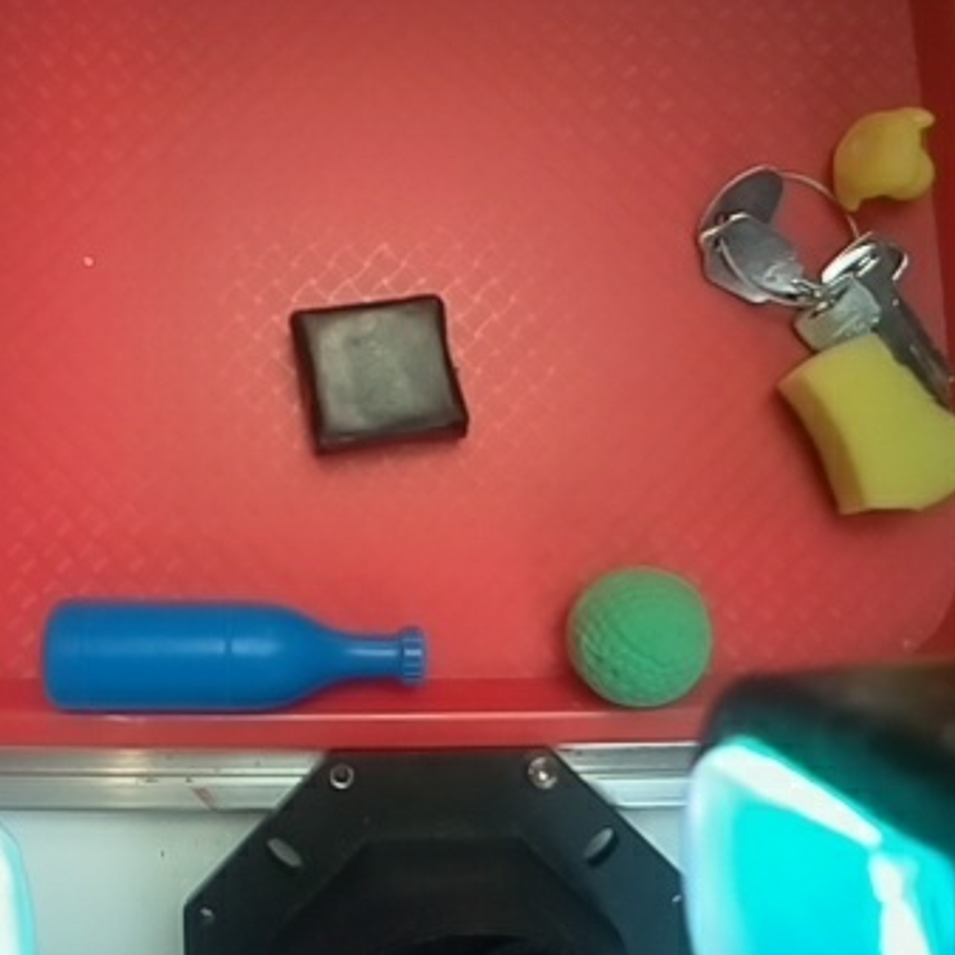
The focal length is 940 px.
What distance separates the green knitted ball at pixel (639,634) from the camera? roughly 26.9 cm
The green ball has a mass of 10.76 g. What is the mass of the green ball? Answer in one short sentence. The green ball has a mass of 10.76 g.
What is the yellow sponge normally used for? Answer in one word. Cleaning
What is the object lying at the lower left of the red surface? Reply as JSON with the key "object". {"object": "blue bottle"}
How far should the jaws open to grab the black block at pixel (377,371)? roughly 4.4 cm
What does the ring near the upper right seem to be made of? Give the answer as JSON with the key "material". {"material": "metal"}
